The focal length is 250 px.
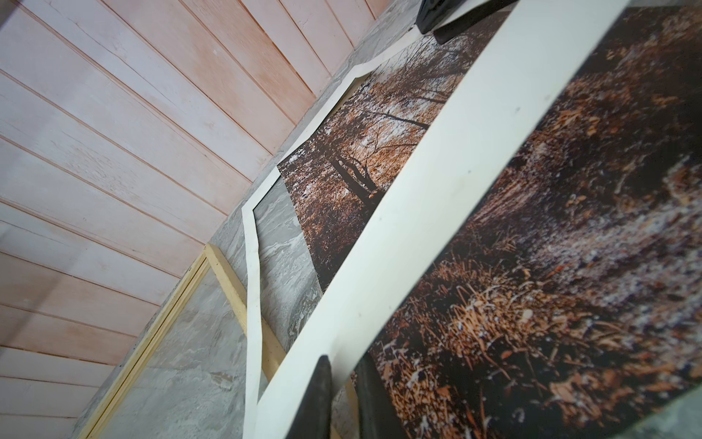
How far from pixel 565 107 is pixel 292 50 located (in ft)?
1.39

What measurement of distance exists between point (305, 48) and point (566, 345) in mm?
516

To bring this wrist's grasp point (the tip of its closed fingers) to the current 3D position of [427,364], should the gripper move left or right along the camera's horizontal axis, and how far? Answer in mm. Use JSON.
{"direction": "right", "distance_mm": 50}

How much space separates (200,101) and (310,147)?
20.3cm

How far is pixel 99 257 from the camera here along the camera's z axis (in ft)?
1.34

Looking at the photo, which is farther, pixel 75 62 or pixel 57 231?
pixel 57 231

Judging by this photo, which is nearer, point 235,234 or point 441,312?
point 441,312

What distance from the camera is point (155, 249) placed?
442 millimetres

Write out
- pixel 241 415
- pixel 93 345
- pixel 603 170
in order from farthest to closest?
1. pixel 93 345
2. pixel 241 415
3. pixel 603 170

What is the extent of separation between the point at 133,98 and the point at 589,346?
0.54 m

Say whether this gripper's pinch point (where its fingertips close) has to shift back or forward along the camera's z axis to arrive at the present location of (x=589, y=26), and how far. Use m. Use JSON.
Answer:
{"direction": "back", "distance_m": 0.018}

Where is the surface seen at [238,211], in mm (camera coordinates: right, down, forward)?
(-192, -25, 449)

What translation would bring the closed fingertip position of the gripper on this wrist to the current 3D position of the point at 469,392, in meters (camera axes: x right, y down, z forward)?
(0.066, 0.029, 0.032)

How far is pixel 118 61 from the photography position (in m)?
0.34

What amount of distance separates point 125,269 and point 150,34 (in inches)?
13.83

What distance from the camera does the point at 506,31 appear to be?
100 millimetres

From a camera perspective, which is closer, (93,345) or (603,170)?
(603,170)

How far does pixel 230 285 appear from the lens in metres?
0.30

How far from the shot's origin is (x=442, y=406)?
5.12 inches

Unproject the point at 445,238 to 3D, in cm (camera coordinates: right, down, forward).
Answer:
(3.6, 0.4, 8.6)

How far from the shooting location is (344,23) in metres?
0.46

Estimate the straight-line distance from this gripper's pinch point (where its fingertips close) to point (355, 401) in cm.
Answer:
8.9

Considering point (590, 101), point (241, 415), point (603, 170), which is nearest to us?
point (603, 170)

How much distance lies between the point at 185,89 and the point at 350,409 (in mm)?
463

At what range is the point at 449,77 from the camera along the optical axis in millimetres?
254

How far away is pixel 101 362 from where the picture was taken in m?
0.46

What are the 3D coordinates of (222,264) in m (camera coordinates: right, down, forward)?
(-0.170, 0.050, 0.346)
